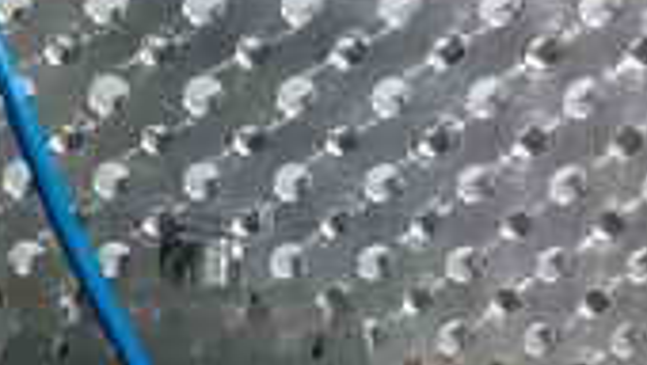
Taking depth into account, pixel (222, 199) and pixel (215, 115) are 2.0 cm apart.
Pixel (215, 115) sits 24.6 cm from the camera.
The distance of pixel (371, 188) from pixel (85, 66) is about 6.8 cm.
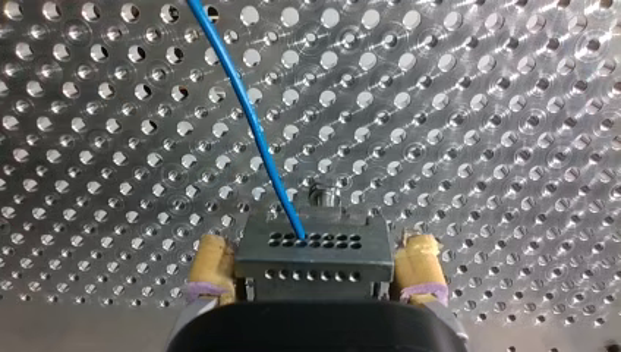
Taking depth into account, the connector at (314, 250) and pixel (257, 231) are 2.0 cm apart.
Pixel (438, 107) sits 23.7 cm from the camera.
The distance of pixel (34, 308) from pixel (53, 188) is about 10.7 cm.
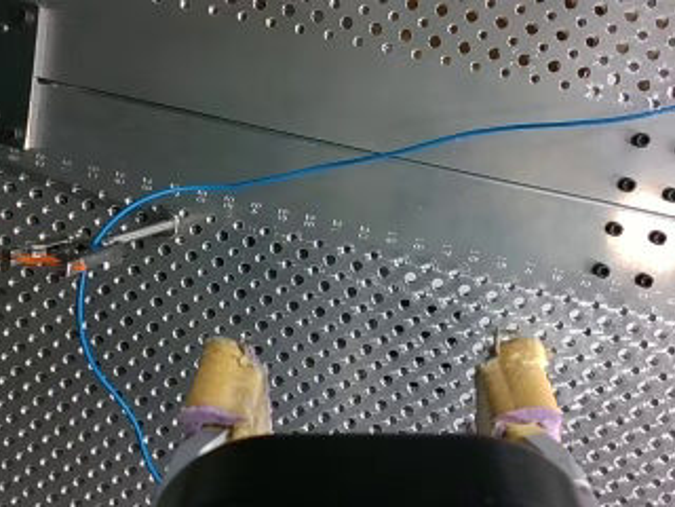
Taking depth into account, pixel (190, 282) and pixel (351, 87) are 18.4 cm apart.
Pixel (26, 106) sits 46.1 cm from the camera.
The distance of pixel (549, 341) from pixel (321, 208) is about 18.9 cm.
